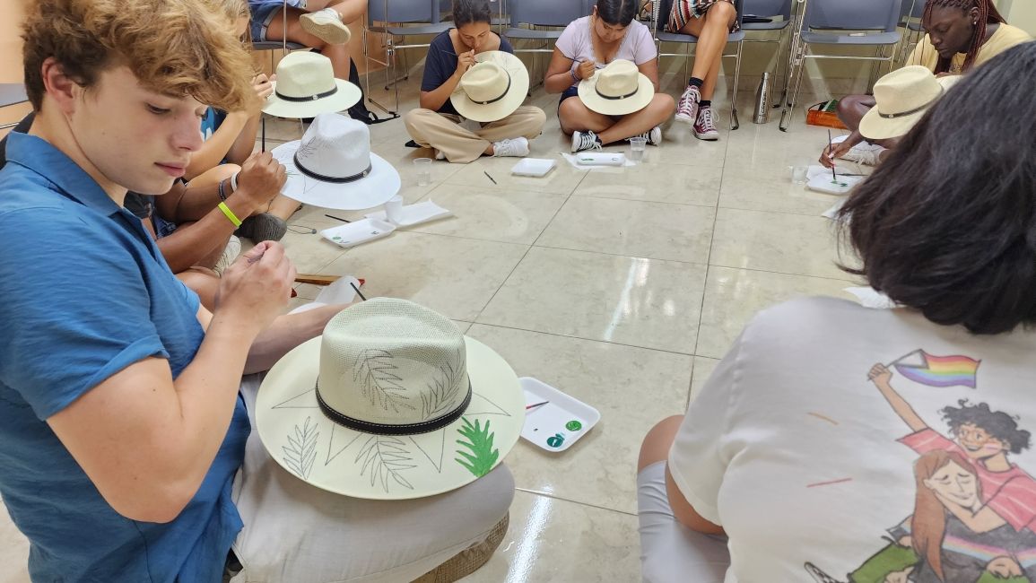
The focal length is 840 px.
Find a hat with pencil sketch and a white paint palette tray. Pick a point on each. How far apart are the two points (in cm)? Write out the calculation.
Hat with pencil sketch: pixel (391, 404), depth ≈ 107.6 cm
White paint palette tray: pixel (554, 416), depth ≈ 160.5 cm
Offset in the image plane ≈ 25.1 cm
Depth offset = 160.5 - 107.6 = 52.9 cm
Distance = √(offset in the image plane² + depth offset²) = √(25.1² + 52.9²) = 58.6 cm
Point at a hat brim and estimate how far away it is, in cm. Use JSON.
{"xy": [388, 454], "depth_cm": 107.3}
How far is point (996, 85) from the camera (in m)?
0.773
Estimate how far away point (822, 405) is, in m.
0.761
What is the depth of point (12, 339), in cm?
79.0
